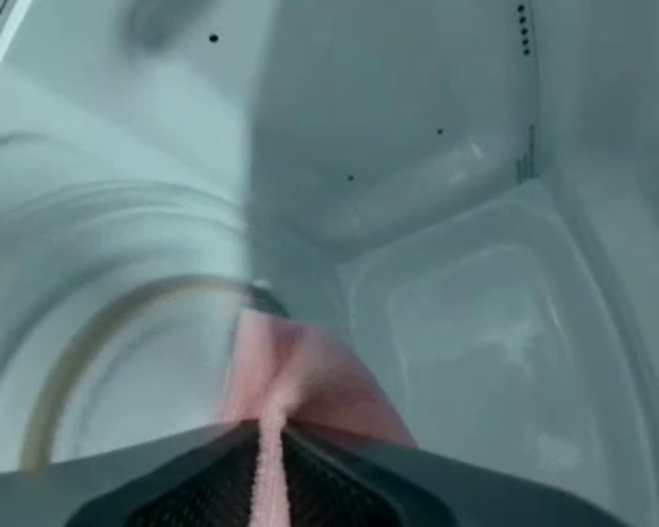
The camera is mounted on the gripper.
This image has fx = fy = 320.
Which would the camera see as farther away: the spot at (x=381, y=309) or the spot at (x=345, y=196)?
The farther one is the spot at (x=381, y=309).

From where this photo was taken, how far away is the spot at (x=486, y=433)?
Depth: 20.2 cm.

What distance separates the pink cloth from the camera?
Close to 11.7 cm.

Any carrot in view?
no

